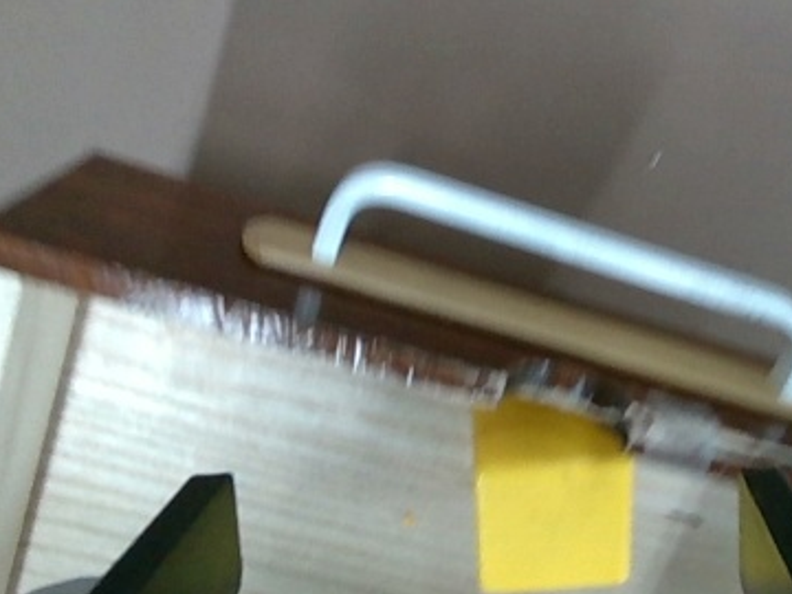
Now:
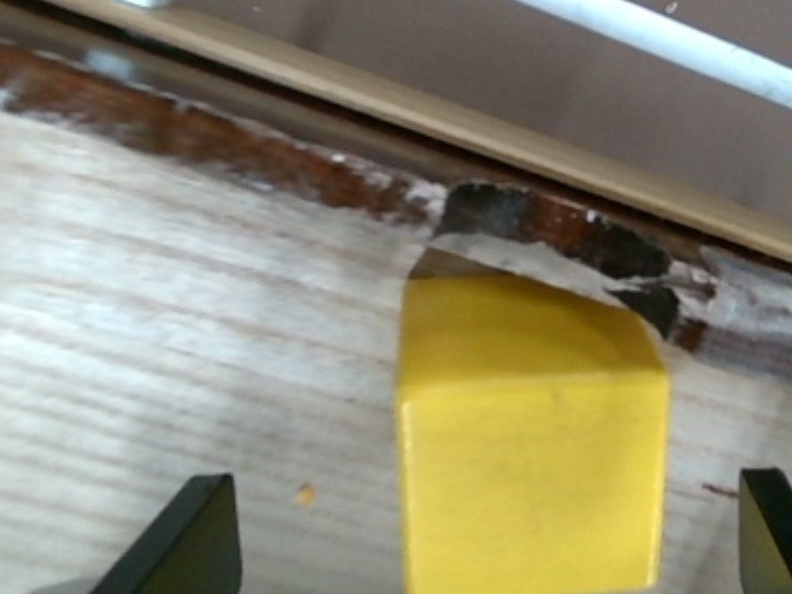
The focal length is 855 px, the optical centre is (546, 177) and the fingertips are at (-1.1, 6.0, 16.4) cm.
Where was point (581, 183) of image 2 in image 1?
[580, 351]
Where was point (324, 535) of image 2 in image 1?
[419, 545]
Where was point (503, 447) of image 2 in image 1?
[535, 502]
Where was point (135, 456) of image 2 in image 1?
[301, 496]
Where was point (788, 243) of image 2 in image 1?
[709, 375]
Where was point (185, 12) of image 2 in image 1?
[348, 249]
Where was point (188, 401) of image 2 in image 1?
[335, 462]
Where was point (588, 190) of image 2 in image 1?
[584, 357]
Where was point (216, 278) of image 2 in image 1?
[355, 390]
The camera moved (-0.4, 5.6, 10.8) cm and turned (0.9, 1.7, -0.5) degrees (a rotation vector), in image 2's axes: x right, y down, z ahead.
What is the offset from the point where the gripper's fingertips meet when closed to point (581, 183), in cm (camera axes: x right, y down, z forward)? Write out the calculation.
Match in image 1: (580, 351)
Lens distortion: small
With the camera's turn undone = (580, 351) rotated by (-0.9, -1.7, 0.5) degrees = (553, 365)
Parallax in y = 365 - 183 = 182 px
Pixels from centre = 365 - 177 = 188 px
Depth = (focal length * move down - pixels from centre * move ahead) / parallax = (855 * 5.6 - 188 * 10.8) / 182 = (4788 - 2030.4) / 182 = 2757.6 / 182 = 15.2 cm
Right of the camera = (x - centre x) * depth / focal length = (581 - 546) * 15.2 / 855 = 0.6 cm
Down from the camera = (y - centre y) * depth / focal length = (183 - 177) * 15.2 / 855 = 0.1 cm
Offset = (right, down, depth) - fingertips = (0.6, 0.1, 15.2) - (-1.1, 6.0, 16.4) = (1.7, -5.9, -1.2) cm
Between the fingers? no
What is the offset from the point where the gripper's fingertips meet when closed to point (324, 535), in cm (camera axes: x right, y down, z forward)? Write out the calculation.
Match in image 1: (419, 545)
Lens distortion: small
With the camera's turn undone = (419, 545) rotated by (-0.9, -1.7, 0.5) degrees = (389, 562)
Parallax in x = 389 - 324 = 65 px
Pixels from centre = 389 - 546 = -157 px
Depth = (focal length * move right - pixels from centre * move ahead) / parallax = (855 * (-0.4) - (-157) * 10.8) / 65 = (-342 - (-1695.6)) / 65 = 1353.6 / 65 = 20.8 cm
Right of the camera = (x - centre x) * depth / focal length = (324 - 546) * 20.8 / 855 = -5.4 cm
Down from the camera = (y - centre y) * depth / focal length = (535 - 177) * 20.8 / 855 = 8.7 cm
Offset = (right, down, depth) - fingertips = (-5.4, 8.7, 20.8) - (-1.1, 6.0, 16.4) = (-4.3, 2.7, 4.4) cm
Between the fingers? no
